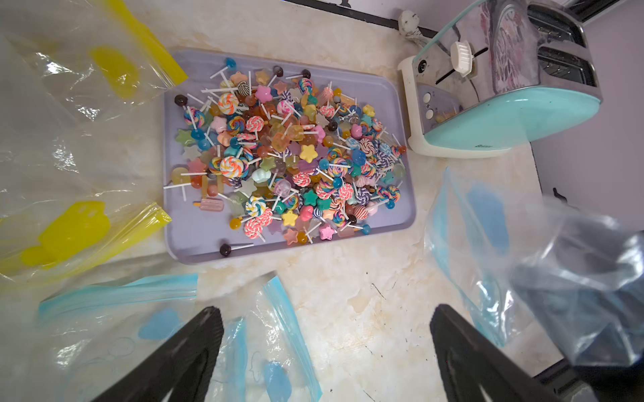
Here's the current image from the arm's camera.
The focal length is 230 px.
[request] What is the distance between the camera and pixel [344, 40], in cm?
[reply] 41.6 cm.
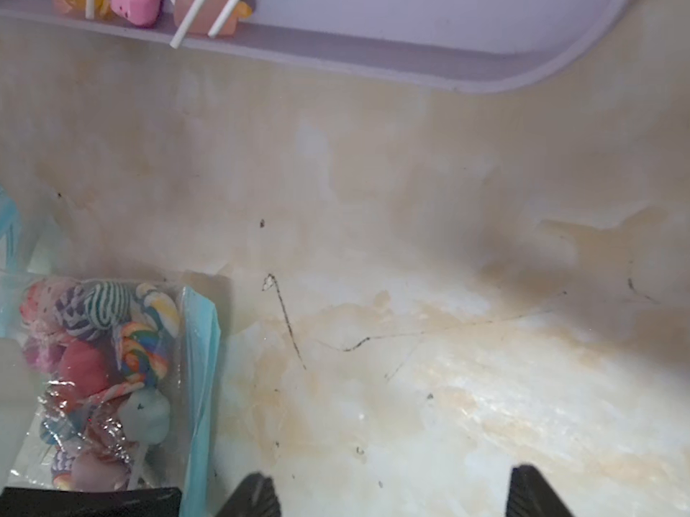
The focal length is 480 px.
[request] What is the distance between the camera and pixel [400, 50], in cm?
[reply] 13.8 cm.
